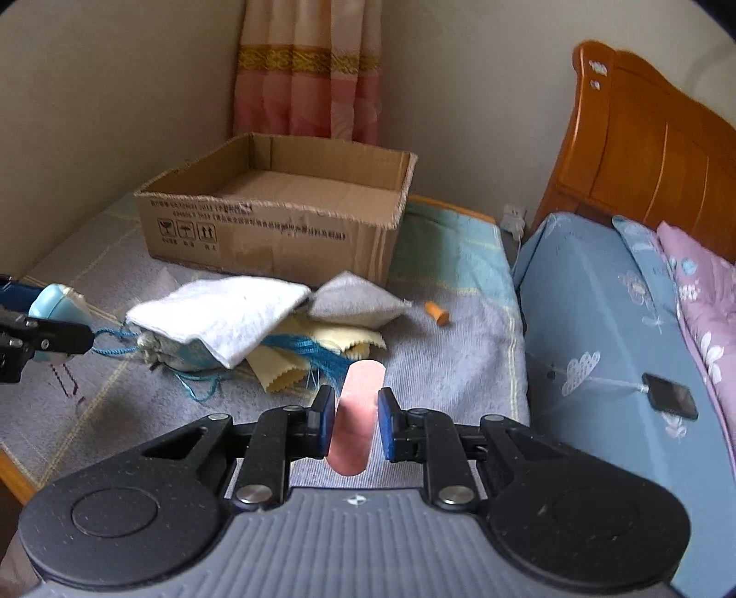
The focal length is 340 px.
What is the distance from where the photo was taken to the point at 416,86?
36.37 inches

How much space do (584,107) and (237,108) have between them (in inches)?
38.26

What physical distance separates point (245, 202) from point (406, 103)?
97.0cm

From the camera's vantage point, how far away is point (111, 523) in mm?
39

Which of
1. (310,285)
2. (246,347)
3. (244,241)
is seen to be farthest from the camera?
(310,285)

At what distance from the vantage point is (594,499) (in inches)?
1.84

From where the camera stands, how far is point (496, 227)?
1.536 feet

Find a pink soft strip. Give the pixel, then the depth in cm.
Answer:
(357, 414), 14.1 cm

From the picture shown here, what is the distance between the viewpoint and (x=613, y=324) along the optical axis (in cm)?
53.6

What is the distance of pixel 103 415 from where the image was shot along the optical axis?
0.621ft

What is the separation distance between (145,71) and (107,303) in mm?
427

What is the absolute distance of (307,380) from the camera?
0.242 metres

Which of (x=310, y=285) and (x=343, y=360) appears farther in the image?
(x=310, y=285)

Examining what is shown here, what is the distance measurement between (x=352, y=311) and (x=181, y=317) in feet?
0.404

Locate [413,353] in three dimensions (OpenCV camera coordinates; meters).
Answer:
(0.044, 0.030, 0.270)

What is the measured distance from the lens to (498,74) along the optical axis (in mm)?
831

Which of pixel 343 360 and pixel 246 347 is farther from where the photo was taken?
pixel 343 360

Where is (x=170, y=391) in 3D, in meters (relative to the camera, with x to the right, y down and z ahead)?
(-0.135, 0.054, 0.217)
